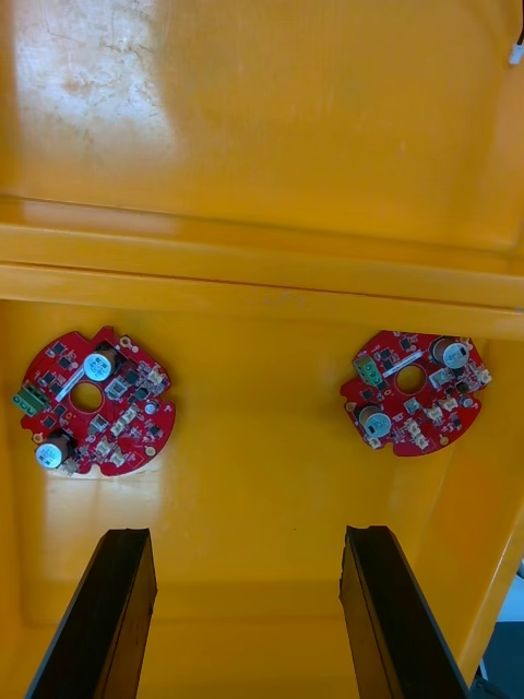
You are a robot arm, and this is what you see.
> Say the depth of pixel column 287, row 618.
34.8 cm, roughly.
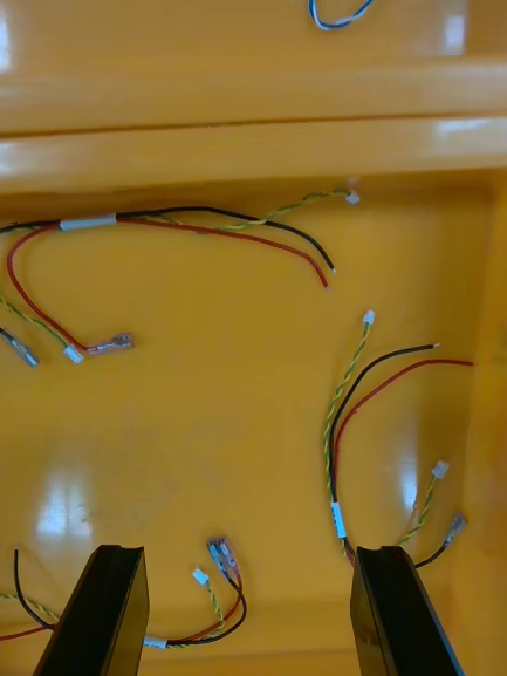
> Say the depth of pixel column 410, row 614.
8.2 cm, roughly.
